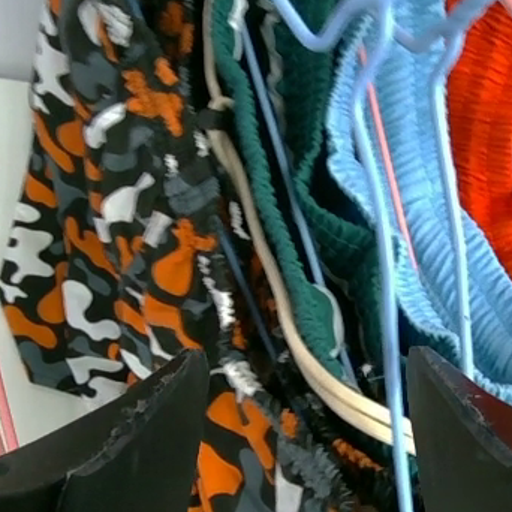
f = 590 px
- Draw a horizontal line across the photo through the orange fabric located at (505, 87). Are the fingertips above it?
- No.
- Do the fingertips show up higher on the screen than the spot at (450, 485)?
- Yes.
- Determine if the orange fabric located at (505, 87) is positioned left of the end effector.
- No
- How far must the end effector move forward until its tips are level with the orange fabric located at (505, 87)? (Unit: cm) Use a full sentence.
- In the gripper's forward direction, the gap from the tips to the orange fabric located at (505, 87) measures 18.4 cm.
